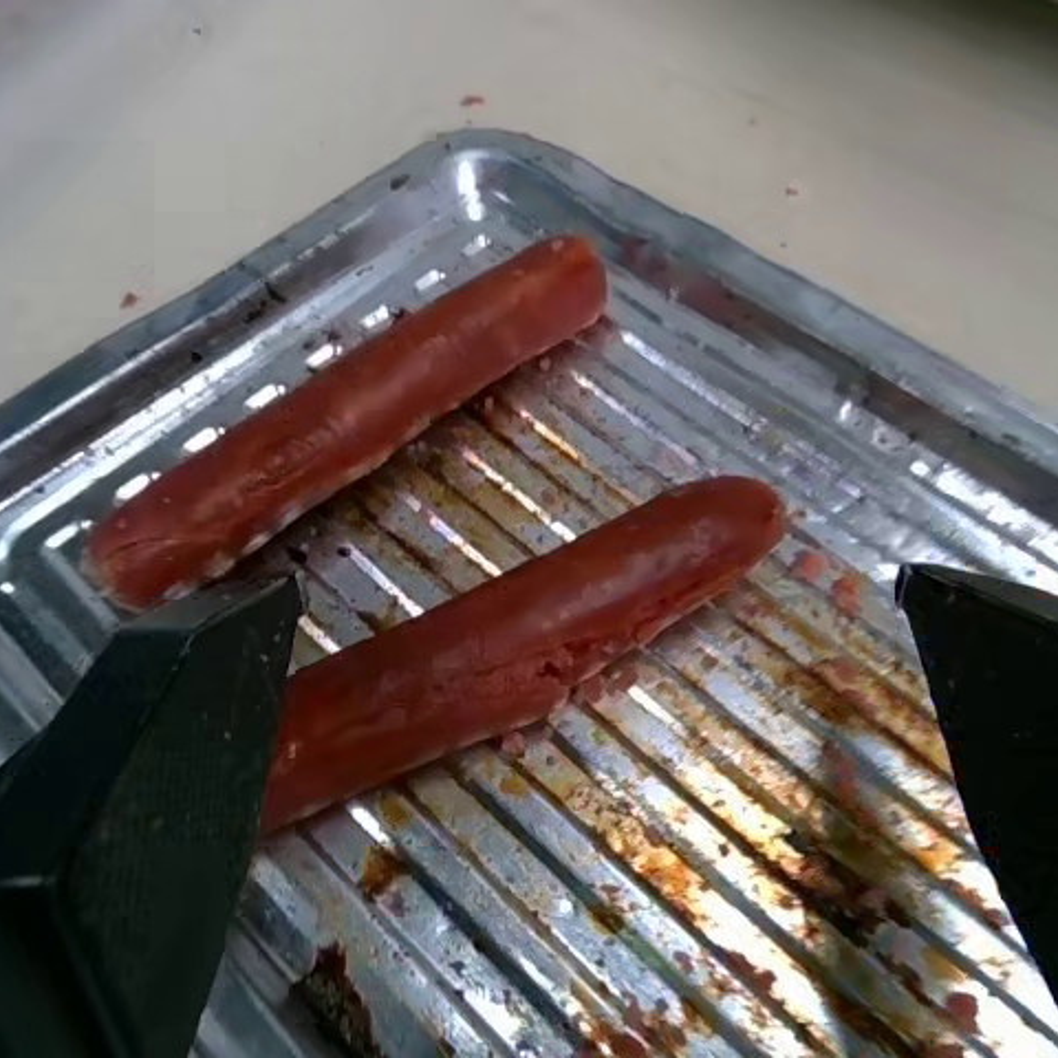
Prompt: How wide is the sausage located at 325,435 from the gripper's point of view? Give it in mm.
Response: 16 millimeters.

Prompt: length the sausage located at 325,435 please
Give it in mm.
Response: 92 millimeters.

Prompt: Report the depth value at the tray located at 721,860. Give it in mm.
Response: 112 millimeters.

